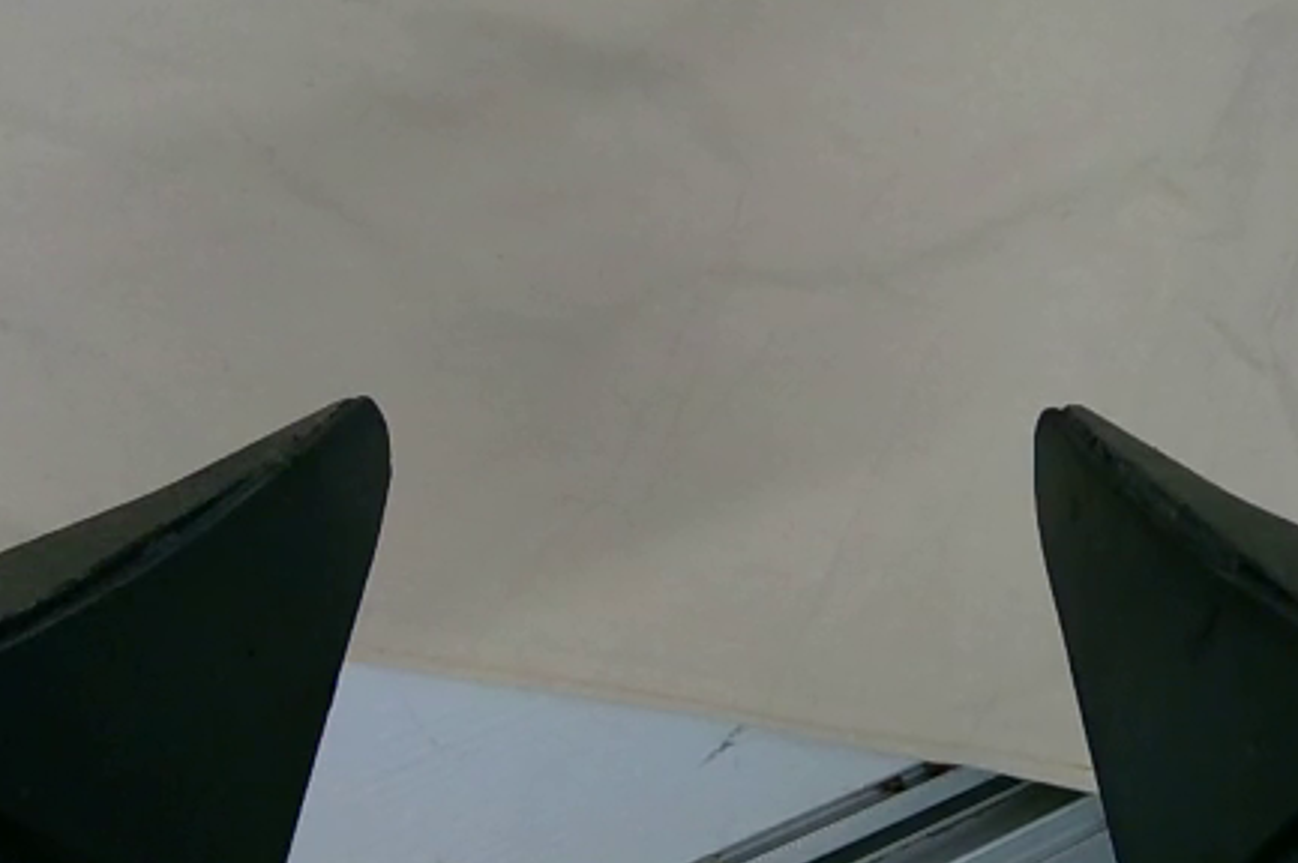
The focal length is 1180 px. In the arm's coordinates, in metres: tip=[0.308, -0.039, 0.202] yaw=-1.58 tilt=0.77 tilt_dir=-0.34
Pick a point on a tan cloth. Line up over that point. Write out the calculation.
Tan cloth: pixel (729, 37)
Spot straight below the gripper: (541, 244)
Offset right in the image ≈ 0.052 m
Offset up in the image ≈ 0.056 m
Image right, in the arm's axes = (cos(yaw), sin(yaw)) = (cos(-1.58), sin(-1.58)) = (-0.009, -1.000)
Image up, in the arm's axes = (-sin(yaw), cos(yaw)) = (1.000, -0.009)
Move = offset right × image right + offset up × image up = 0.052 × (-0.009, -1.000) + 0.056 × (1.000, -0.009) = (0.056, -0.053) m
New position = tip + move = (0.308, -0.039) + (0.056, -0.053) = (0.364, -0.092) m
Length of the move = √(0.056² + (-0.053)²) = 0.077 m
Lined up before the move (within 0.02 m)? 0.077 ≥ 0.02, so no
